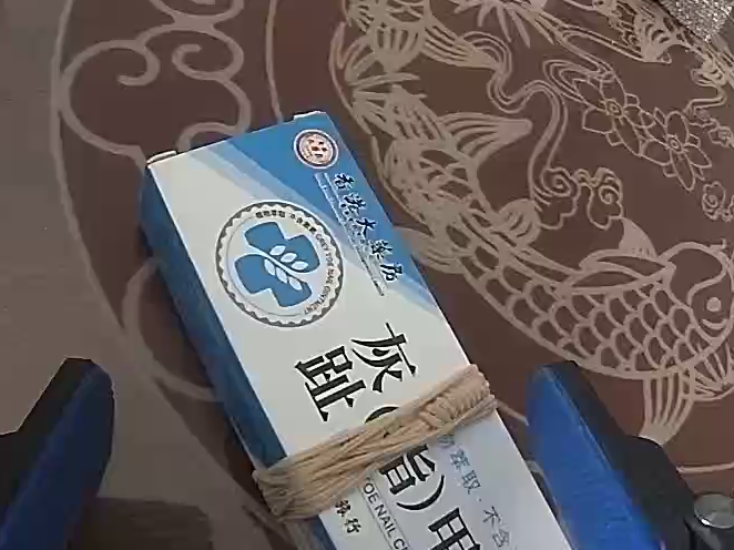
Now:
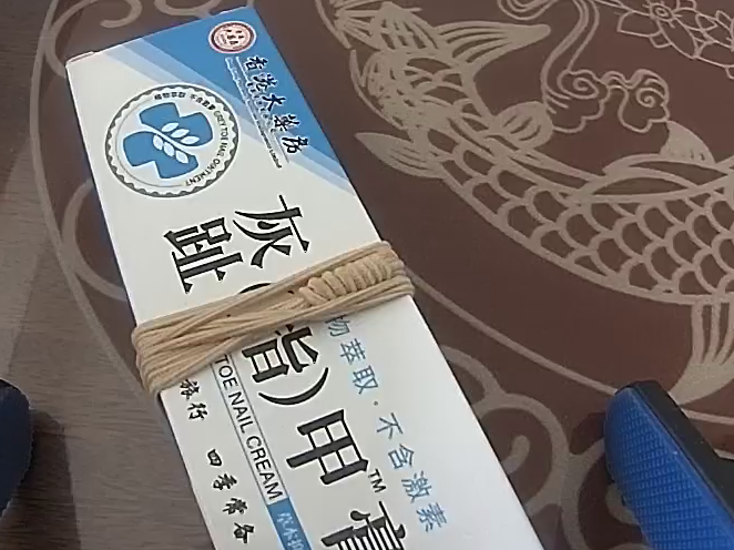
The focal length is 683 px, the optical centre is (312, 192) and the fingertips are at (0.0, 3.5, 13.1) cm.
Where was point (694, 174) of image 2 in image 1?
[642, 267]
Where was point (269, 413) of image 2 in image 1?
[406, 518]
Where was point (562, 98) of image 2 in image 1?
[545, 195]
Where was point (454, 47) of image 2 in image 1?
[457, 139]
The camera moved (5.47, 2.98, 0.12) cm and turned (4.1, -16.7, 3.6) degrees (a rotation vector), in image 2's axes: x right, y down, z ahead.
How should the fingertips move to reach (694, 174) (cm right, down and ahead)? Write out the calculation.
Same point in image 1: (642, 267)
Lens distortion: noticeable, but triangulation still works here
Without the rotation = (642, 267) rotated by (-4.1, 16.7, -3.6) degrees = (951, 307)
Parallax in x = 951 - 694 = 257 px
Pixels from centre = 951 - 312 = 639 px
Depth = (focal length * move right - pixels from centre * move ahead) / parallax = (683 * 5.47 - 639 * 0.12) / 257 = (3736.01 - 76.68) / 257 = 3659.33 / 257 = 14.2 cm
Right of the camera: about 8.9 cm
Down from the camera: about -0.4 cm
Offset = (right, down, depth) - fingertips = (8.9, -0.4, 14.2) - (0.0, 3.5, 13.1) = (8.9, -3.9, 1.1) cm
Between the fingers? no
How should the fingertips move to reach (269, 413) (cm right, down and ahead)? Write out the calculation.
Same point in image 1: (406, 518)
Lens distortion: noticeable, but triangulation still works here
Without the rotation = (406, 518) rotated by (-4.1, 16.7, -3.6) degrees = (658, 602)
Parallax in x = 658 - 269 = 389 px
Pixels from centre = 658 - 312 = 346 px
Depth = (focal length * move right - pixels from centre * move ahead) / parallax = (683 * 5.47 - 346 * 0.12) / 389 = (3736.01 - 41.52) / 389 = 3694.49 / 389 = 9.5 cm
Right of the camera = (x - centre x) * depth / focal length = (269 - 312) * 9.5 / 683 = -0.6 cm
Down from the camera = (y - centre y) * depth / focal length = (413 - 192) * 9.5 / 683 = 3.1 cm
Offset = (right, down, depth) - fingertips = (-0.6, 3.1, 9.5) - (0.0, 3.5, 13.1) = (-0.6, -0.4, -3.6) cm
Between the fingers? maybe
